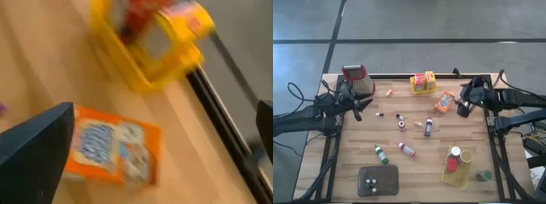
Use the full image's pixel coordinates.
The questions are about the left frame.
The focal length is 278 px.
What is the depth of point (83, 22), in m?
0.43
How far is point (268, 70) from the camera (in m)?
1.95
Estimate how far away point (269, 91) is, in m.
1.84
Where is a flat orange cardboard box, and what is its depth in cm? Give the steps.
Position in the image: (112, 147)
Edges: (109, 181), (120, 116)
Span in pixels = sqrt((120 - 109)**2 + (181 - 116)**2) = 66 px
Actual span ~ 7.3 cm
Depth = focal length * actual span / span in pixels = 278 * 7.3 / 66 = 30.7 cm
